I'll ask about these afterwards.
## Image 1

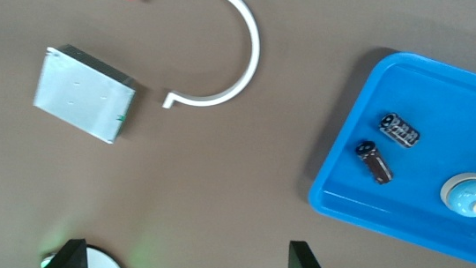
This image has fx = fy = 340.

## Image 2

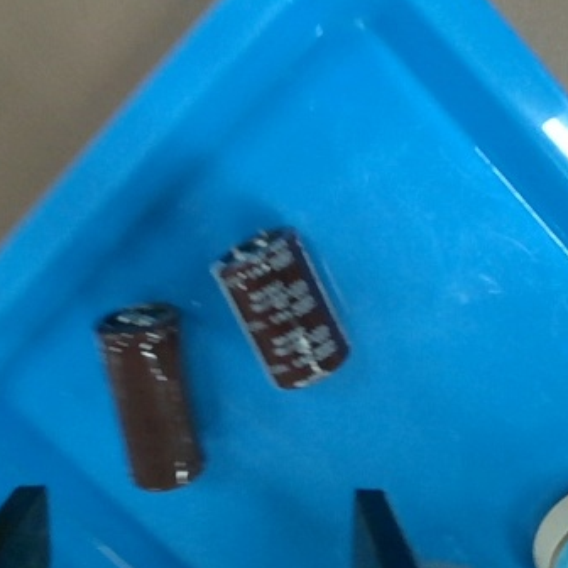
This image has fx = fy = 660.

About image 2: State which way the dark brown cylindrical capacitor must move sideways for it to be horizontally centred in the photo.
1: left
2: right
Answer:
2
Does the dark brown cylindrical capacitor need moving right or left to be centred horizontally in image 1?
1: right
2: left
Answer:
2
